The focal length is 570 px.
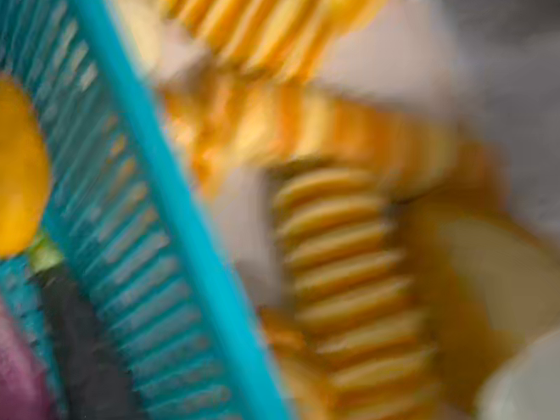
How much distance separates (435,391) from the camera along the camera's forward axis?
1.065 feet

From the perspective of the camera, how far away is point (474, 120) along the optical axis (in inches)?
17.60

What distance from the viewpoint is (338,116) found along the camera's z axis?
0.36 meters

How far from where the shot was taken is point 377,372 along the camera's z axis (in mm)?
311

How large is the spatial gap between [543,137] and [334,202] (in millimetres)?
207

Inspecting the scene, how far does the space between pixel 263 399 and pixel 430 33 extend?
31.9cm

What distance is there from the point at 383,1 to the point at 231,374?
28.1 centimetres

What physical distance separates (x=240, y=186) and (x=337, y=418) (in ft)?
0.44

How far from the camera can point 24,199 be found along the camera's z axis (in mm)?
245

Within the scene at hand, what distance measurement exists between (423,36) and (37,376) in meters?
0.34

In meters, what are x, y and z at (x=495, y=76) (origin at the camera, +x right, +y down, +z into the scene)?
(0.140, -0.083, 0.475)

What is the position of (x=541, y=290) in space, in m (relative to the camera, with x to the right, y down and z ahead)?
(0.127, 0.042, 0.342)

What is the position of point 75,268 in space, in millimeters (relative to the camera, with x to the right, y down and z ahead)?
(-107, 28, 281)

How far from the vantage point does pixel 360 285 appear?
32.3 cm

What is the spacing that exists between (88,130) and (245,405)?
5.12 inches

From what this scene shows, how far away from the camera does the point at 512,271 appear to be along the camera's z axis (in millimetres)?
344

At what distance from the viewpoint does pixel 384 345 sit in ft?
1.04

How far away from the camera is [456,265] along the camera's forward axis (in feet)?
1.13
